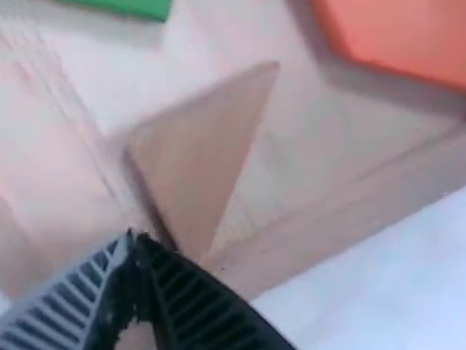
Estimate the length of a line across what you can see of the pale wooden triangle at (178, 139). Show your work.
Actual size ≈ 2.5 cm
Edges: (139, 123), (243, 165)
Size in pixels = sqrt((243 - 139)^2 + (165 - 123)^2) = 112 px
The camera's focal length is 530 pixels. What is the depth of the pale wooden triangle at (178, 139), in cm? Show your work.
Distance = focal length * actual size / size in pixels = 530 * 2.5 / 112 = 11.8 cm
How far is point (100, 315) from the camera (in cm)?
9.8
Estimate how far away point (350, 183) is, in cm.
12.0
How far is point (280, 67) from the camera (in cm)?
11.2
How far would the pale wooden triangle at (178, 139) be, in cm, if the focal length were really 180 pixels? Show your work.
Distance = focal length * actual size / size in pixels = 180 * 2.5 / 112 = 4.0 cm
